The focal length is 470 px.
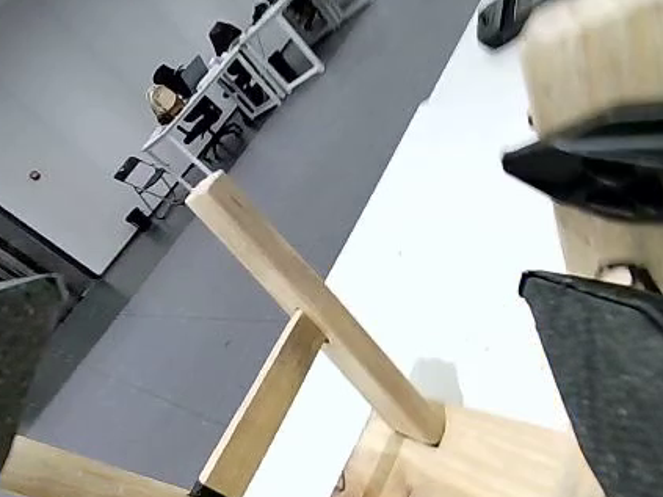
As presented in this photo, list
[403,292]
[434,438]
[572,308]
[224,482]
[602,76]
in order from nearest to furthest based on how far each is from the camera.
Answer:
1. [572,308]
2. [602,76]
3. [224,482]
4. [434,438]
5. [403,292]

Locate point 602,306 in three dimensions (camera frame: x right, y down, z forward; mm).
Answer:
(40, 9, 71)

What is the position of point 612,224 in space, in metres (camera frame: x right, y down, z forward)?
(0.076, -0.006, 0.132)

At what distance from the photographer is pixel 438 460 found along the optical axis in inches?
12.69

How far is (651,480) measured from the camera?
0.062 meters

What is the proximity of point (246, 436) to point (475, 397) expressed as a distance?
0.571 ft

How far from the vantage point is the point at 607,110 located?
0.395ft

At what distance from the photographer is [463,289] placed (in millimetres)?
441

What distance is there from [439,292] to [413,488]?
7.55 inches

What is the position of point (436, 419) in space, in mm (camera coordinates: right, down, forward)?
(75, 122, 334)

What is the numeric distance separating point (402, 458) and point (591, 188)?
0.899 feet

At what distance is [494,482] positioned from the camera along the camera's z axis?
28.6 cm

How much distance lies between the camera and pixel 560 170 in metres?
0.132

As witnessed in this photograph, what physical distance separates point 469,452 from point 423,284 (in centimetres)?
19.8

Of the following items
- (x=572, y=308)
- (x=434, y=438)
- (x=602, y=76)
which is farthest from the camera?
(x=434, y=438)

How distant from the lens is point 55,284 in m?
0.091

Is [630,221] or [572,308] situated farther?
[630,221]

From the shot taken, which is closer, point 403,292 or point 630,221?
point 630,221

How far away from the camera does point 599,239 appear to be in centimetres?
13.9

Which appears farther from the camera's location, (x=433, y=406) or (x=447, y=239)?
(x=447, y=239)

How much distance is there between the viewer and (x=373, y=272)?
0.563 metres

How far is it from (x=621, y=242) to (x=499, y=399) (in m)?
0.228

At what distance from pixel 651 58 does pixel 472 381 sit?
28.6 cm
